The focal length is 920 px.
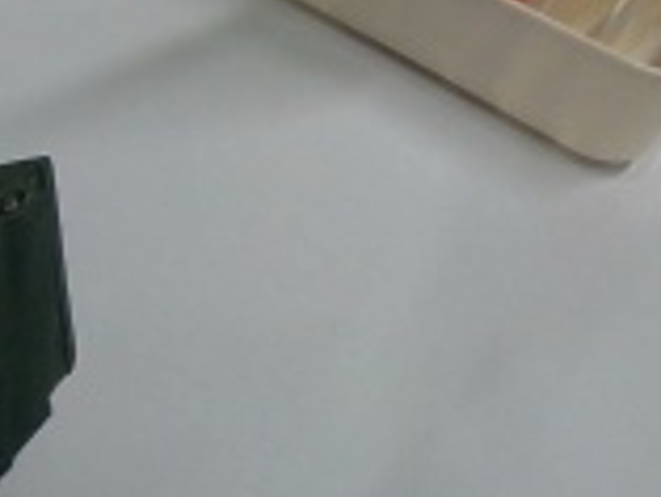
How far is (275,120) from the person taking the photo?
319mm

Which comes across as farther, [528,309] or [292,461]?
[528,309]

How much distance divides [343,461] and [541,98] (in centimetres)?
16.4

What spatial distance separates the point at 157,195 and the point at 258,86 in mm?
72

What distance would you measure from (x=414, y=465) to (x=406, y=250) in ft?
0.251

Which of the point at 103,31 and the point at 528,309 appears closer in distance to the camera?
the point at 528,309

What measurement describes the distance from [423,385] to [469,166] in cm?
10.3

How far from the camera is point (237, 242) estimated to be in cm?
27.3

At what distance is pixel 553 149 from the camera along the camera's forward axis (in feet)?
1.130

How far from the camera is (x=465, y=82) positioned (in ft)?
1.129

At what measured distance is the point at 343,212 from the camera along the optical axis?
0.958 feet

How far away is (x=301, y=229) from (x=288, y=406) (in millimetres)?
65

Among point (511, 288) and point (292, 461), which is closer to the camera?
point (292, 461)

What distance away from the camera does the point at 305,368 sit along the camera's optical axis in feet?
0.803

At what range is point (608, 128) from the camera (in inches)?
12.70

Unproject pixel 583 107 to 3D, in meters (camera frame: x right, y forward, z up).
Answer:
(0.092, 0.320, 0.051)

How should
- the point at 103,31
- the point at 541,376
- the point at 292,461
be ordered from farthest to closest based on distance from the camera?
the point at 103,31, the point at 541,376, the point at 292,461

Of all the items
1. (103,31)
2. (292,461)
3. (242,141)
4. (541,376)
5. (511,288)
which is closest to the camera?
(292,461)

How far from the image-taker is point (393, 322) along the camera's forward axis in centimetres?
26.3

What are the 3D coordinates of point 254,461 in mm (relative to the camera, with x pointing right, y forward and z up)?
(-17, 222, -49)

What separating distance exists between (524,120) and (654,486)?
150mm

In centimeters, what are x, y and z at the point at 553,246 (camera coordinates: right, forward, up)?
(7.6, 30.3, 0.1)

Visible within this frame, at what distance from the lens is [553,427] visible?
0.248 m
